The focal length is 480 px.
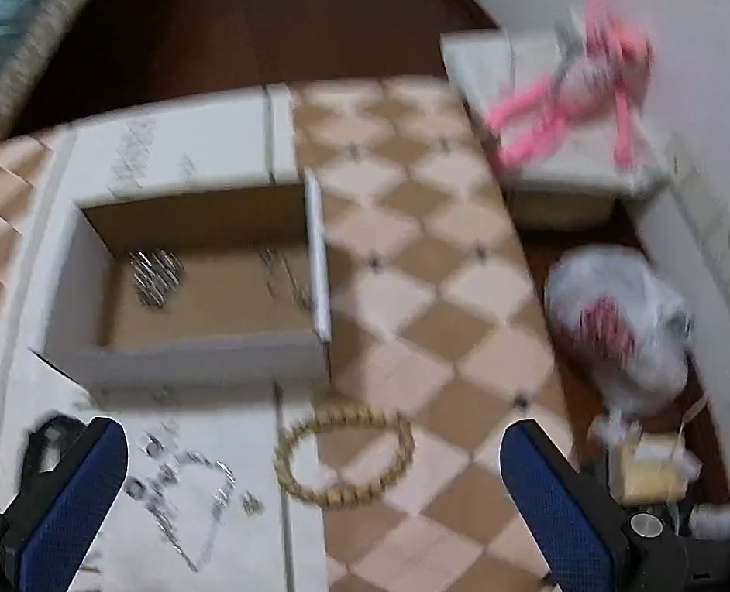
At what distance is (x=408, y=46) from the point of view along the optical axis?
1.294 m

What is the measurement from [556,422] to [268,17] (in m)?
1.553

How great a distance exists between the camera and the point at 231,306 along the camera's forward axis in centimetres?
33.7

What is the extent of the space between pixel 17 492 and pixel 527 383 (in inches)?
14.65

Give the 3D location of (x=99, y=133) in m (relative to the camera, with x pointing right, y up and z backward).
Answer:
(-0.282, 0.177, -0.437)

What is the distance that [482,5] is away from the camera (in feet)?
4.235

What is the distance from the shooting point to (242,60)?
1248 mm

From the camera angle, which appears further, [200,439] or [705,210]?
[705,210]

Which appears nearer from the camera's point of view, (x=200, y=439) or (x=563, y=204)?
(x=200, y=439)

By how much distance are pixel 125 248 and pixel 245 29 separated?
130.9cm

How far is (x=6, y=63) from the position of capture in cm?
53.7

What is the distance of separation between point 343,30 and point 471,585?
1488 mm

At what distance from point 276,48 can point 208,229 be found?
1.174 metres

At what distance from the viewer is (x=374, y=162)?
41.3 centimetres

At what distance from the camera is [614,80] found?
28.26 inches

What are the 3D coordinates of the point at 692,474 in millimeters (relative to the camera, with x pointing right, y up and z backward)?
(521, -276, -582)

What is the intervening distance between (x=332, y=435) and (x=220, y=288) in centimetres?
13.7

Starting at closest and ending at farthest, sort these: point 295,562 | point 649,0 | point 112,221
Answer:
point 295,562, point 112,221, point 649,0

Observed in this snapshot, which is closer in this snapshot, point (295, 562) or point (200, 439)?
point (295, 562)

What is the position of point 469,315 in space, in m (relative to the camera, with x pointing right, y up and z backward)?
(0.075, -0.014, -0.339)

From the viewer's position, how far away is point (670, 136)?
0.680 m

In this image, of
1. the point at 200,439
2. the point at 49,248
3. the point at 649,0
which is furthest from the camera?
the point at 649,0

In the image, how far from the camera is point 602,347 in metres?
0.651
